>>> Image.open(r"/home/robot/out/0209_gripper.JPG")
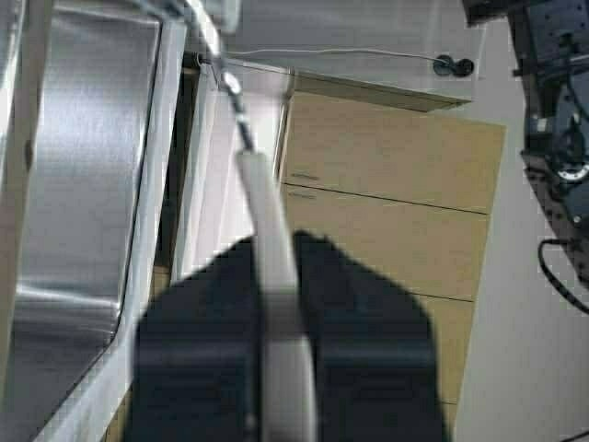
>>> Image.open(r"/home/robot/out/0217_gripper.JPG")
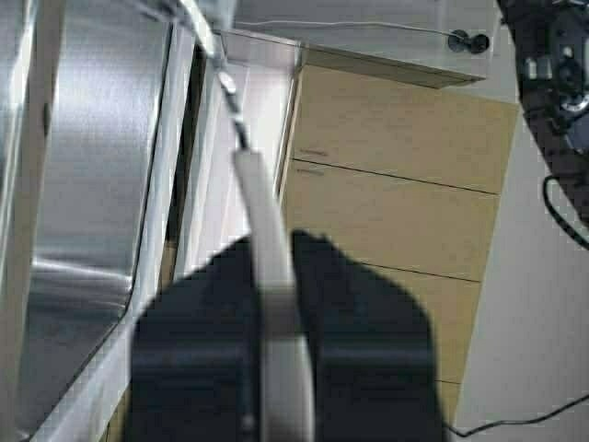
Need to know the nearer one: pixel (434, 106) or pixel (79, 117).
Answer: pixel (79, 117)
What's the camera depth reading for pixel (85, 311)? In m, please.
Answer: 0.66 metres
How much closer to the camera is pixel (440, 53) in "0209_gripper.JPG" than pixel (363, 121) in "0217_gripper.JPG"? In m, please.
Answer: 0.34 metres
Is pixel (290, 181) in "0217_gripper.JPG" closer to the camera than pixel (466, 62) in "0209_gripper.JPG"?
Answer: nope
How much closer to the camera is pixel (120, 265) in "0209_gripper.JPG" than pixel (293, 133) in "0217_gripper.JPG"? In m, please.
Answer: 1.52 metres
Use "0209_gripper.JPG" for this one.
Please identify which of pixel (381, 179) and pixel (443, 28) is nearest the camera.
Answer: pixel (443, 28)
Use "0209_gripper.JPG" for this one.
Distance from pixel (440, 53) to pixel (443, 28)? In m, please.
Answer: 0.08 metres
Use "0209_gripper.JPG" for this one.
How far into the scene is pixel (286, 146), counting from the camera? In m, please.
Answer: 2.27 metres
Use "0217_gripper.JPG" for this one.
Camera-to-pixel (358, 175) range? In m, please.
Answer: 2.30 metres
